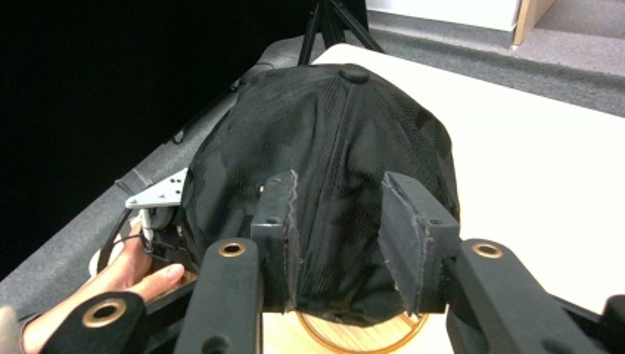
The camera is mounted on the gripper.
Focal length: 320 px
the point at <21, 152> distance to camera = 110 cm
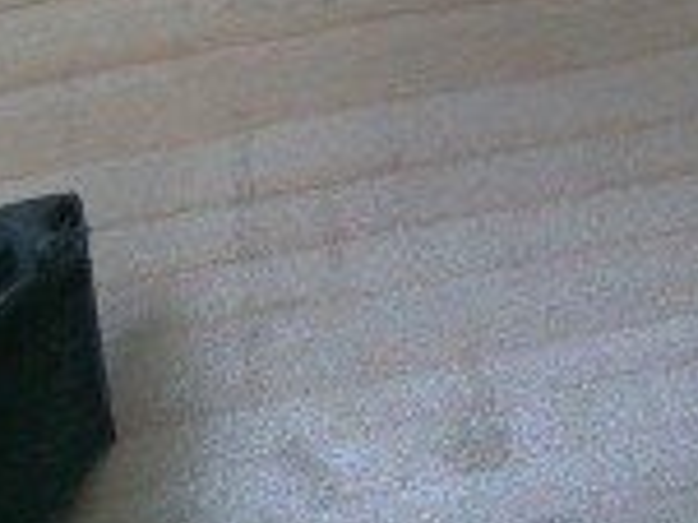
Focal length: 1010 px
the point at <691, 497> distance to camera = 10 cm
